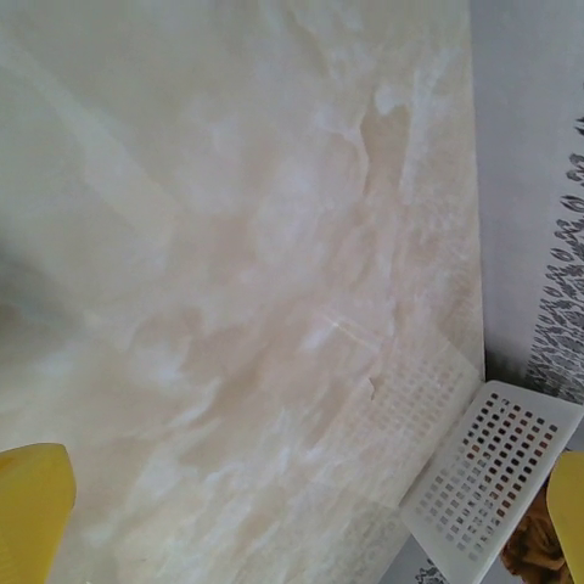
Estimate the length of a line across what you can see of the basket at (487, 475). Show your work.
Physical size ≈ 21.1 cm
Edges: (430, 558), (535, 391)
Apparent size = √((535 − 430)² + (558 − 391)²) = 197 px
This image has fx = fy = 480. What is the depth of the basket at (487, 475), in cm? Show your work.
Depth = focal length × physical size ÷ apparent size = 480 × 21.1 ÷ 197 = 51.4 cm
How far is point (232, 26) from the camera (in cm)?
10.1
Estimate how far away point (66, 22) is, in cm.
7.7
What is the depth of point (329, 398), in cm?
23.8
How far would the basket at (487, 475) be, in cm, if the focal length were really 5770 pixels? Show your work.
Depth = focal length × physical size ÷ apparent size = 5770 × 21.1 ÷ 197 = 618.0 cm
